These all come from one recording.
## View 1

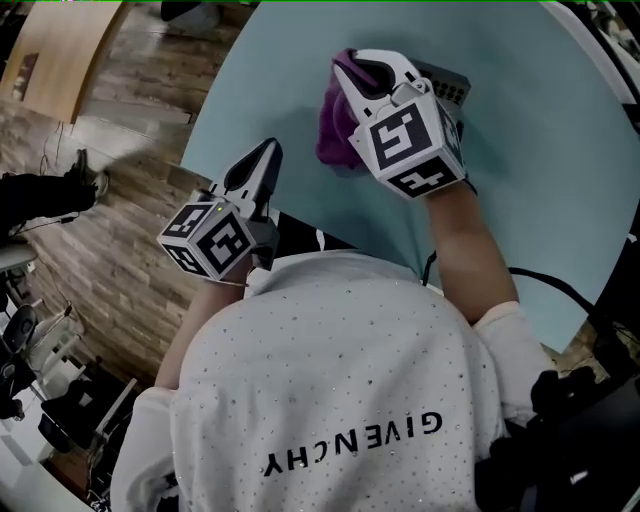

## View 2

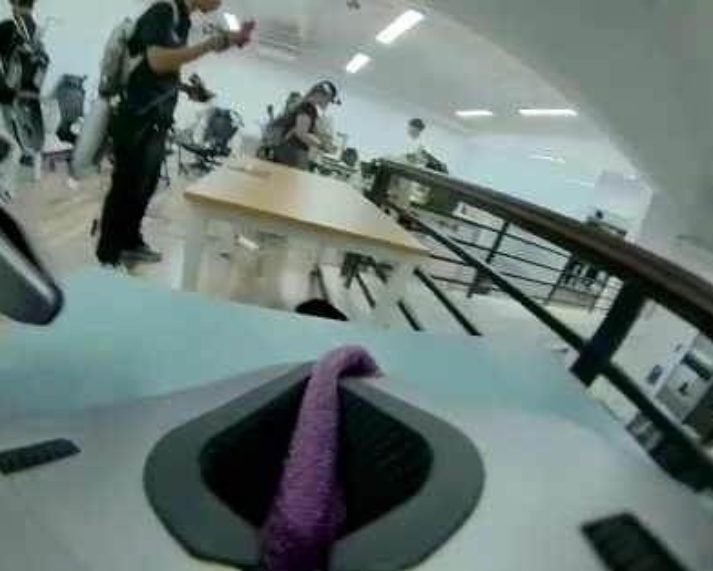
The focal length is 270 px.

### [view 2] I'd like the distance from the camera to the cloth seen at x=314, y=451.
84 mm.

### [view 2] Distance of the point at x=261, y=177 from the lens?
1112 mm.

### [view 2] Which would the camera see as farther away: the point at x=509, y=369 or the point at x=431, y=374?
The point at x=509, y=369.

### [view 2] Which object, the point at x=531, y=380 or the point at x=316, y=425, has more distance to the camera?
The point at x=531, y=380.

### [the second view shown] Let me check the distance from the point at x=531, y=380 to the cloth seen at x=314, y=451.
453 mm.

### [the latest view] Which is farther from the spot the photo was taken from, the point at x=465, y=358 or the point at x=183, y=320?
The point at x=465, y=358.

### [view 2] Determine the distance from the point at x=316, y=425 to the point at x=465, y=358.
371 mm.

